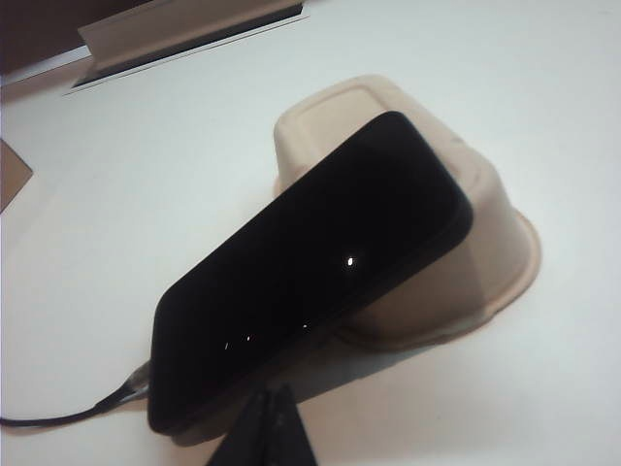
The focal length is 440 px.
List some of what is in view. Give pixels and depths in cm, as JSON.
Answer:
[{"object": "black phone", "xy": [310, 271], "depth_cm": 17.8}, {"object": "upturned cream tray", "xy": [485, 244], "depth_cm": 18.8}]

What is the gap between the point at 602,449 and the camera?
0.15m

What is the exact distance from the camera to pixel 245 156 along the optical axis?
368 mm

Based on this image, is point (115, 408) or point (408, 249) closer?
point (408, 249)

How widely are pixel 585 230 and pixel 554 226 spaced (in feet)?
0.04

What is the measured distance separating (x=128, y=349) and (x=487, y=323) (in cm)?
19.6

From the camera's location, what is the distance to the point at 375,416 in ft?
0.60

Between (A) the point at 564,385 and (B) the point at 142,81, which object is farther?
(B) the point at 142,81

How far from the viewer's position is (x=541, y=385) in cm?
17.2

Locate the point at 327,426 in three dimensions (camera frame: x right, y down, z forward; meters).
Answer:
(0.005, 0.083, 0.188)

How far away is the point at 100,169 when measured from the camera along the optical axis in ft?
1.46

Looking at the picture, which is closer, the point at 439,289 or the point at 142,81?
the point at 439,289

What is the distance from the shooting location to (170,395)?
7.63 inches

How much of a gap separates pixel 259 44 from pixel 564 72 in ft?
1.20

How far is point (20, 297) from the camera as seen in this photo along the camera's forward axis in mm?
329

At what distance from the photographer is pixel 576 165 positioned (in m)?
0.24

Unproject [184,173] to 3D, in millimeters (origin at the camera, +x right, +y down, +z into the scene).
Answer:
(-113, -50, 382)

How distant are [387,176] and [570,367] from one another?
10.3 centimetres
